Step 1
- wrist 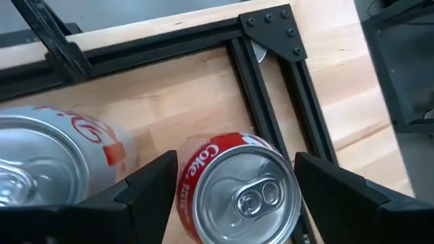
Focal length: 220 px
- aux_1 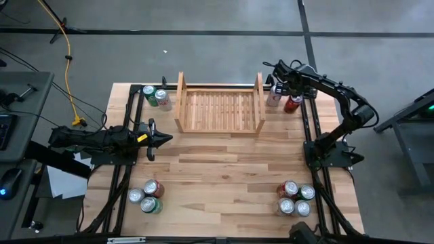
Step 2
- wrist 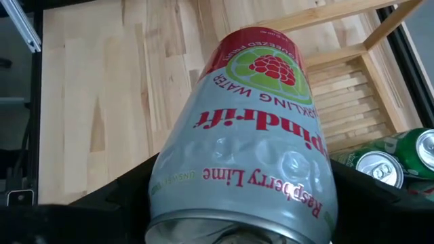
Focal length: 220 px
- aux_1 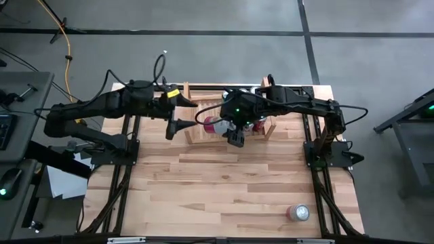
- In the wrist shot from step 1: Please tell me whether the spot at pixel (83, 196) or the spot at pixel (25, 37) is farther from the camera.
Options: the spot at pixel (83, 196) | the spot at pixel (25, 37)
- the spot at pixel (25, 37)
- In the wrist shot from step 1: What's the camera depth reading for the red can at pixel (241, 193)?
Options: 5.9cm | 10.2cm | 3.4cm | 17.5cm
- 10.2cm
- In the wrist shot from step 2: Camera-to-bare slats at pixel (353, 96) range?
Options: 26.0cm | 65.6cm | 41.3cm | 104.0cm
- 41.3cm
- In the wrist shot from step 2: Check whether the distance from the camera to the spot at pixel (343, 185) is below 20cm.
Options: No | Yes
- Yes
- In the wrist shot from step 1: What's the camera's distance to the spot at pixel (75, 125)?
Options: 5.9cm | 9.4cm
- 9.4cm
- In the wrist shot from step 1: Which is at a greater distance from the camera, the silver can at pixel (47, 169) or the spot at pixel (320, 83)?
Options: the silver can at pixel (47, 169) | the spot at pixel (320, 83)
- the spot at pixel (320, 83)
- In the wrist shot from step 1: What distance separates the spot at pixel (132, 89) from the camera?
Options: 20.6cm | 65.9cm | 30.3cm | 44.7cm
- 20.6cm
